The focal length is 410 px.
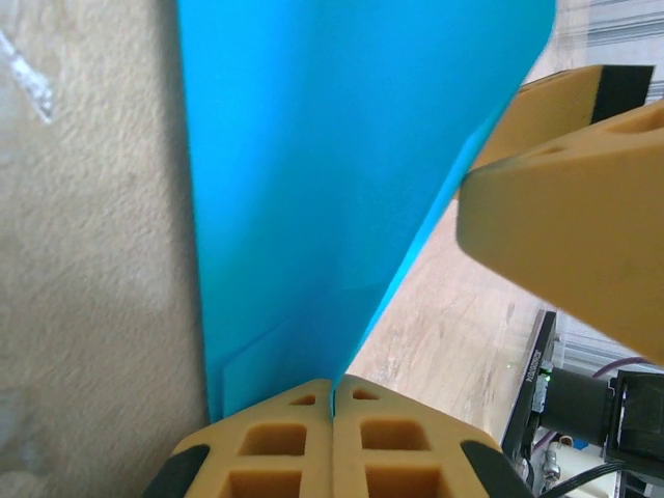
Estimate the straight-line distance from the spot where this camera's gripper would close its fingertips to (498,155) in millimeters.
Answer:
92

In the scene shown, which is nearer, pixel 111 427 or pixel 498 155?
pixel 111 427

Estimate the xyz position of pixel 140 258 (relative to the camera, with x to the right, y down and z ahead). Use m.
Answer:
(-0.029, 0.002, 0.061)

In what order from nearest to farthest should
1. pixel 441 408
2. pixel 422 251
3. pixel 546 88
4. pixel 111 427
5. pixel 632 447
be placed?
pixel 111 427
pixel 546 88
pixel 422 251
pixel 441 408
pixel 632 447

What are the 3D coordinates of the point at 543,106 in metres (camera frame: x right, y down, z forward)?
(0.067, -0.044, 0.125)

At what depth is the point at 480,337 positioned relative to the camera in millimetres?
237

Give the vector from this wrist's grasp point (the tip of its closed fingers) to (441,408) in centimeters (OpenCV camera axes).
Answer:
(5.4, 4.4, 10.1)

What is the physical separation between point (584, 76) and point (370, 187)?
0.295 ft

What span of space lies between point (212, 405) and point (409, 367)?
96 millimetres

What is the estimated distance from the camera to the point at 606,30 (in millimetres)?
462

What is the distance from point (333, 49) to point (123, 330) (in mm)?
61

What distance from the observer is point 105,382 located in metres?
0.060

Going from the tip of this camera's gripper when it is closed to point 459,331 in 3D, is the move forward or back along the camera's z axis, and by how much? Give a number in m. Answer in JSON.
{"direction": "forward", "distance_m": 0.106}

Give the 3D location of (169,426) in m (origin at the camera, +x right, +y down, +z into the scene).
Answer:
(-0.028, 0.031, 0.070)

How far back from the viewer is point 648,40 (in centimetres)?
44.9

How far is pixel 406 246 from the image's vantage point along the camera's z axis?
0.084 metres

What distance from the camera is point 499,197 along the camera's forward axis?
0.067 meters

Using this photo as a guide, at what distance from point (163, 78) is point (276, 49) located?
0.021 meters

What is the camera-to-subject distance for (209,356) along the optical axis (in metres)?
0.073

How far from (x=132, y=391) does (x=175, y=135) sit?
1.61 inches

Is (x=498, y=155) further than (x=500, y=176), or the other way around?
(x=498, y=155)

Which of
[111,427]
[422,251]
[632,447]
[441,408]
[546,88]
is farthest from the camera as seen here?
[632,447]

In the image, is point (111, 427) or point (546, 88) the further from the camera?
point (546, 88)

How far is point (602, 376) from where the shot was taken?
407mm

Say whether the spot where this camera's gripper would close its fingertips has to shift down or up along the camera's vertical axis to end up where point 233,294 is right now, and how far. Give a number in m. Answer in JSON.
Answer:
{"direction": "up", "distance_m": 0.025}

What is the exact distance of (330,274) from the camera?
86 mm

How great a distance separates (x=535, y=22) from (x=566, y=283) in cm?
5.3
